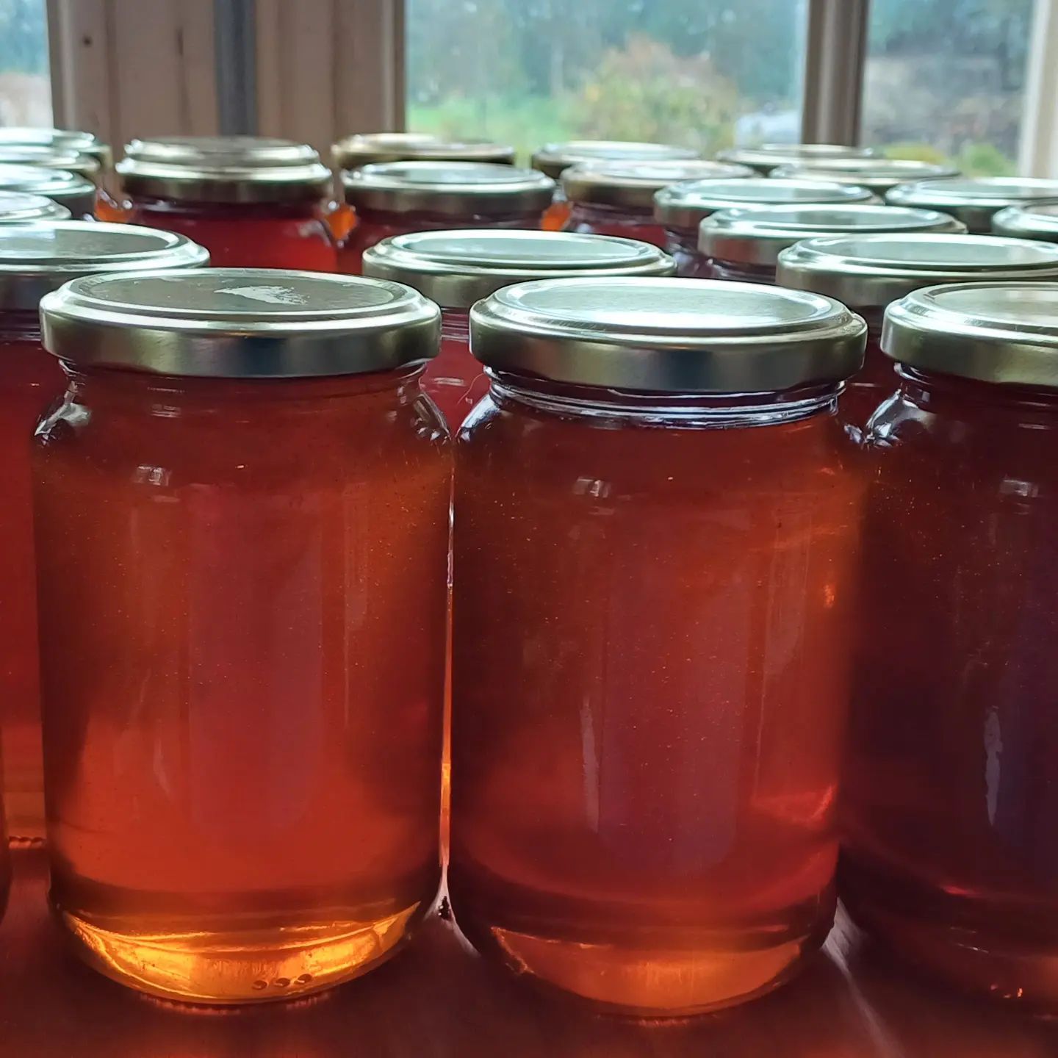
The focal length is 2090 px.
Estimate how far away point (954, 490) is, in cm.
39.7
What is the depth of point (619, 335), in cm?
36.8
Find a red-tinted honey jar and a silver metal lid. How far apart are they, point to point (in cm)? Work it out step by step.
Red-tinted honey jar: at (649, 638), depth ~ 38.9 cm
Silver metal lid: at (240, 325), depth ~ 36.4 cm
Gap across the image ~ 9.2 cm
Depth gap = 38.9 - 36.4 = 2.5 cm
Straight-line distance = sqrt(gap across the image**2 + depth gap**2) = sqrt(9.2**2 + 2.5**2) = 9.5 cm
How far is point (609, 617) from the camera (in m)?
0.39
